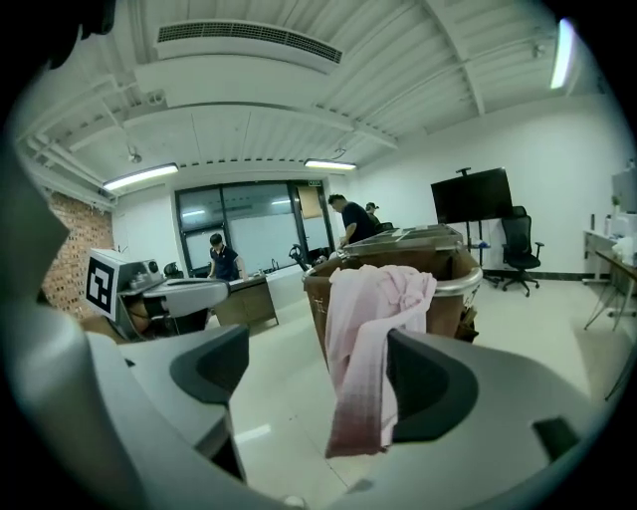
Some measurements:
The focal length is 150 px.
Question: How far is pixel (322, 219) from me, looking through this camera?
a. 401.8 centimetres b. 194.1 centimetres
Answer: a

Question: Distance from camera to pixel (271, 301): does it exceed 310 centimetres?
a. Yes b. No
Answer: b

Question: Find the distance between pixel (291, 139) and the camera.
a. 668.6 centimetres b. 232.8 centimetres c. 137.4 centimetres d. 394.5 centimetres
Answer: b

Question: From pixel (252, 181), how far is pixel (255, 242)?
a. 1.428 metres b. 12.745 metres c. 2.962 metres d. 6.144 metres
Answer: a

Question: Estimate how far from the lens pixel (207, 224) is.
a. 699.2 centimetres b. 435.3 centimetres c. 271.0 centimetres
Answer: c

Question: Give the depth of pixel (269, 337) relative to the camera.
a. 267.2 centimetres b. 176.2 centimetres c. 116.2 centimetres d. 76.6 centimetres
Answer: b

